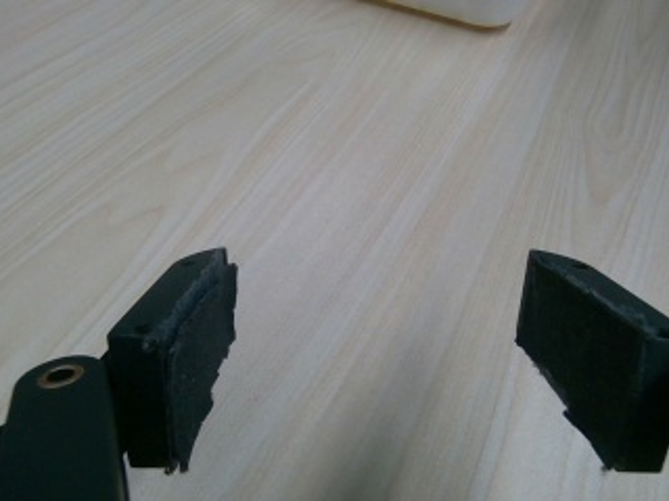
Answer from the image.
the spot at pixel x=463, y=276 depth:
178mm.
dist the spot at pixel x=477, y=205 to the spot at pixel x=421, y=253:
39mm.
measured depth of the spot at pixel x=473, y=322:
166mm.
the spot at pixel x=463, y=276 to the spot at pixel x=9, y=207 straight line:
194mm.
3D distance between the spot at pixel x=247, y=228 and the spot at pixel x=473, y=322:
98mm.
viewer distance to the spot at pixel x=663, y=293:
175mm.
